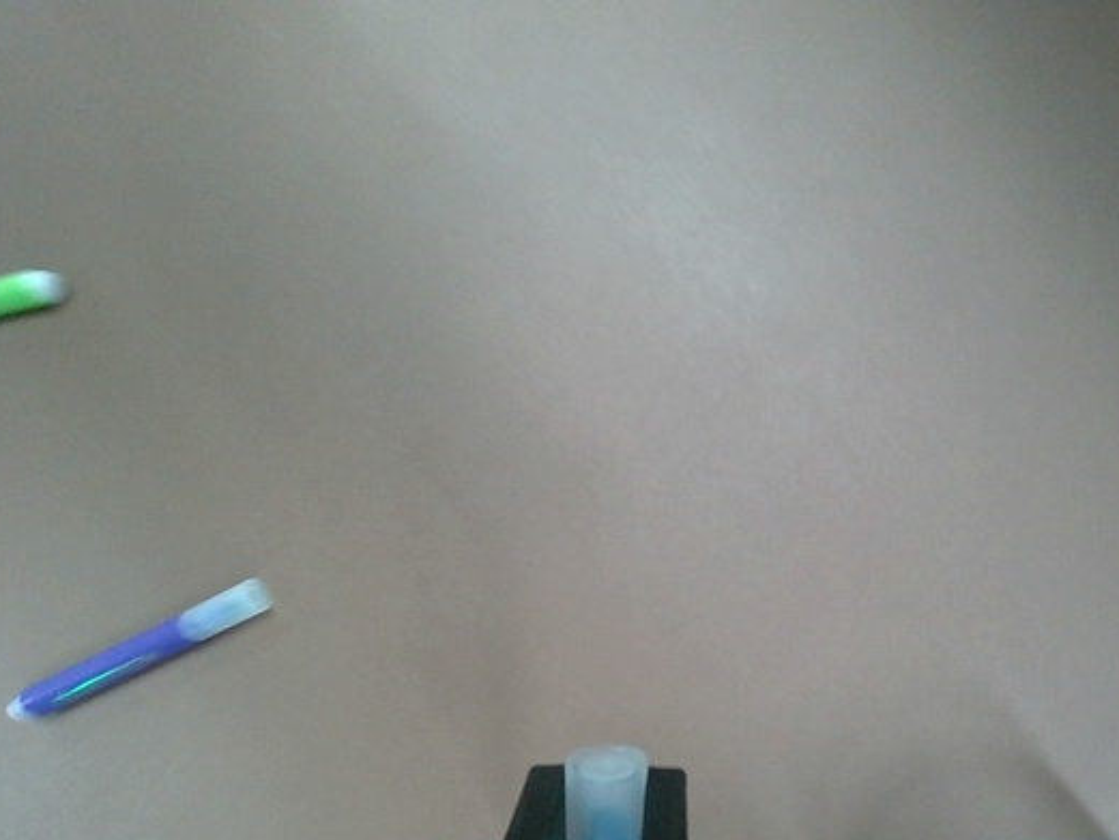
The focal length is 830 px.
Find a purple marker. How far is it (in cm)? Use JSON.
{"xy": [239, 602], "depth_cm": 36.3}
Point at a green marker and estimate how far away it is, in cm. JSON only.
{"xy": [24, 291], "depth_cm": 39.1}
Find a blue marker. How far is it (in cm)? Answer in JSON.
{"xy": [606, 778], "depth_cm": 14.5}
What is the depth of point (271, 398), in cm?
37.4
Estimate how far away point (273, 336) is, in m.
0.376
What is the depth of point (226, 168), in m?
0.386
